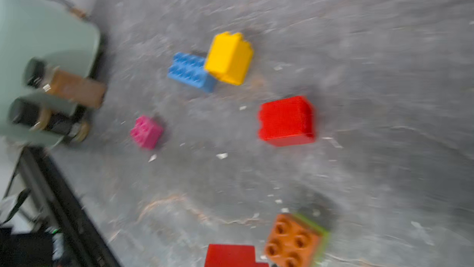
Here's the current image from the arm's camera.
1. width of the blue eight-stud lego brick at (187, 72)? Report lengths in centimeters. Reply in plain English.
The width of the blue eight-stud lego brick at (187, 72) is 3.3 cm.
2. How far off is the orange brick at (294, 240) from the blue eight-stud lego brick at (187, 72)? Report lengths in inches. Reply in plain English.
From the blue eight-stud lego brick at (187, 72) to the orange brick at (294, 240) it is 8.4 in.
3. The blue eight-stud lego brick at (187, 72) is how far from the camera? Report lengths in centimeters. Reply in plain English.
The blue eight-stud lego brick at (187, 72) has a depth from the camera of 30.8 cm.
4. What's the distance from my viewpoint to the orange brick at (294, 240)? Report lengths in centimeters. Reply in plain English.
In camera coordinates, the orange brick at (294, 240) has a depth of 18.1 cm.
